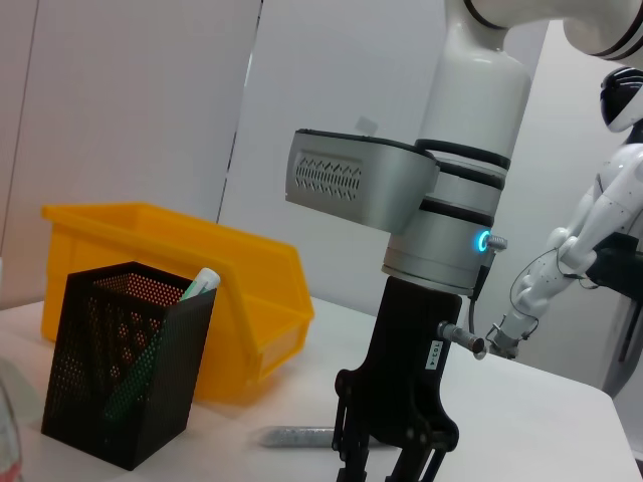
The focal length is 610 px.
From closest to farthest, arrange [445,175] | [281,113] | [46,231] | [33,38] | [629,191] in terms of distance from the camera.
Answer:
[445,175] < [33,38] < [46,231] < [281,113] < [629,191]

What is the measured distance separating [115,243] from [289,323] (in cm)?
17.1

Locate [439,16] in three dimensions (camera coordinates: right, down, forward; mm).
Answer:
(168, -306, 831)

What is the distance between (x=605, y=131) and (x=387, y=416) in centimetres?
227.9

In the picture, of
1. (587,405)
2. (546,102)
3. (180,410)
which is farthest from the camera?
(546,102)

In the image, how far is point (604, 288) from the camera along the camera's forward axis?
228.8 cm

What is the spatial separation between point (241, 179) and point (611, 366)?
1564 mm

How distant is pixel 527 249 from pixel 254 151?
179.7 centimetres

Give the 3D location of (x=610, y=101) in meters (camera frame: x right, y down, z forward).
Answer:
(0.950, -0.457, 1.989)

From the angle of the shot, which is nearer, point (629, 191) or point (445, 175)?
point (445, 175)

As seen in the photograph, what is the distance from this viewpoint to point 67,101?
0.606m

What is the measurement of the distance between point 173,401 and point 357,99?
1.887ft

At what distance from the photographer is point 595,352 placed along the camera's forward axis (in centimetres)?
229.5

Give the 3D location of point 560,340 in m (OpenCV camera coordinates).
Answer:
(0.933, 0.371, 2.350)

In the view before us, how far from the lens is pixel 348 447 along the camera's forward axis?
0.370m

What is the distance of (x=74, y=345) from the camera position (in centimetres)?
38.9

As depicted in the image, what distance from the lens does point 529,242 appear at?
2441mm

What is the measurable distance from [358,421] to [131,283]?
200mm

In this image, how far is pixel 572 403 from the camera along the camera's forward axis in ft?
2.322

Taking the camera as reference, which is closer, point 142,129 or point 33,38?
point 33,38

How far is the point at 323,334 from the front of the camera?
74.4cm

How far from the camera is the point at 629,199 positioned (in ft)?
5.799
